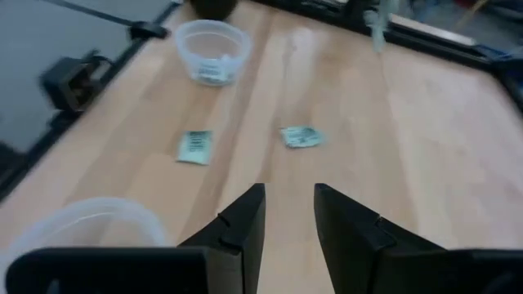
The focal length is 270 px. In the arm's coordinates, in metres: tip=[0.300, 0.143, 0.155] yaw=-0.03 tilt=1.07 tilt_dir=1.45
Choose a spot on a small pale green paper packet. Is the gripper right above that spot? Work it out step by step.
Small pale green paper packet: at (194, 146)
Where the gripper would land: (241, 288)
Error right in the image ≈ -0.064 m
Error up in the image ≈ 0.148 m
Image right, in the arm's axes = (cos(yaw), sin(yaw)) = (cos(-0.03), sin(-0.03)) = (1.000, -0.030)
Image up, in the arm's axes = (-sin(yaw), cos(yaw)) = (0.030, 1.000)
Move = error right · image right + error up · image up = -0.064 · (1.000, -0.030) + 0.148 · (0.030, 1.000) = (-0.060, 0.150) m
New position = tip + move = (0.300, 0.143) + (-0.060, 0.150) = (0.240, 0.293) m
Length of the move = √((-0.060)² + 0.150²) = 0.162 m
Lined up (within 0.02 m)? 0.162 ≥ 0.02, so no
